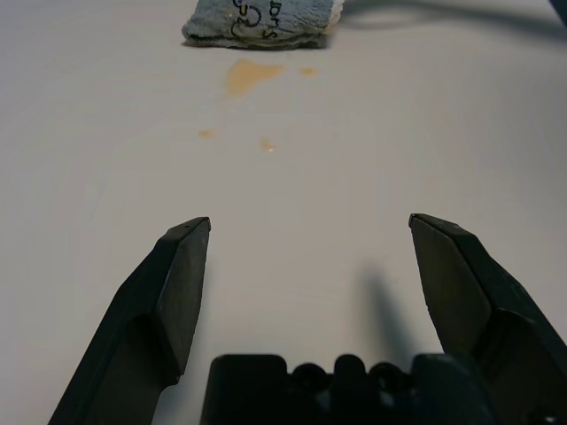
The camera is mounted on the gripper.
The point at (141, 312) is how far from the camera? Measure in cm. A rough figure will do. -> 7 cm.
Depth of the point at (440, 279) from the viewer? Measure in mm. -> 102 mm.
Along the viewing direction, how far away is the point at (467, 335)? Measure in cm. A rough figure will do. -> 8 cm.
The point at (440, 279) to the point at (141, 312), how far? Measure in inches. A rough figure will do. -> 3 in.
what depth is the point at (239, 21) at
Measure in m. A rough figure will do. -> 0.33 m.
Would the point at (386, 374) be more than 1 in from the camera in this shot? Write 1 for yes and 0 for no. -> 1
